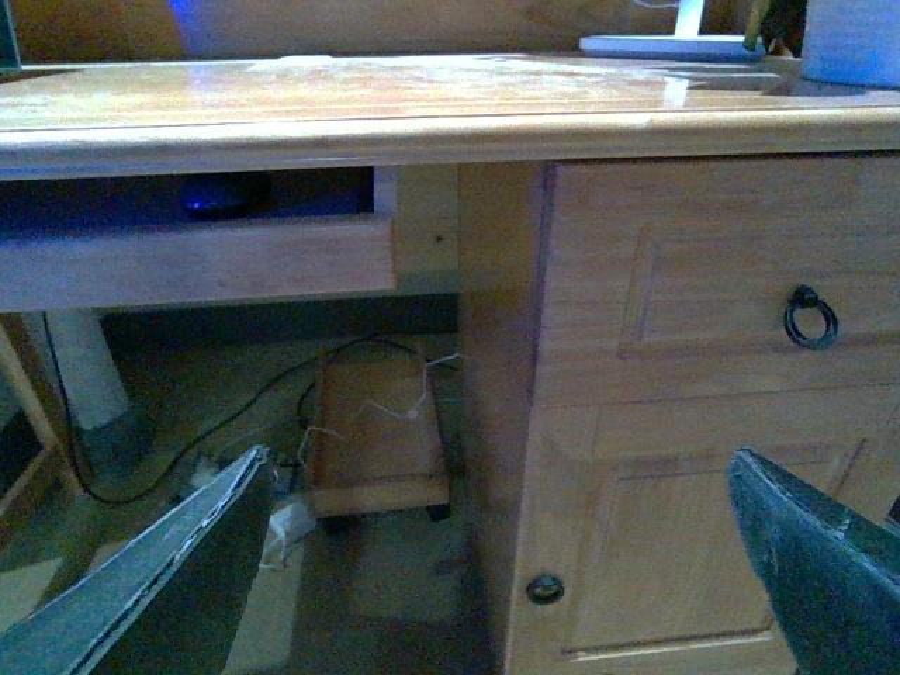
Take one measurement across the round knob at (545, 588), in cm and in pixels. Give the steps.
Real size ≈ 4.0 cm
Edge pixels: (529, 597), (562, 580)
Size in pixels = √((562 - 529)² + (597 - 580)²) = 37 px
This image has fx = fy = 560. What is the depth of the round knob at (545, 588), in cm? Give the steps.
Distance from the camera = focal length · real size / size in pixels = 560 · 4.0 / 37 = 60.5 cm
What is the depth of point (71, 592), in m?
0.066
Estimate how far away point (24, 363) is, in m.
1.051
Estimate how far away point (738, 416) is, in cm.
47.2
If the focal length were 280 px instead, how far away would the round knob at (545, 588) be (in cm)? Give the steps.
Distance from the camera = focal length · real size / size in pixels = 280 · 4.0 / 37 = 30.3 cm
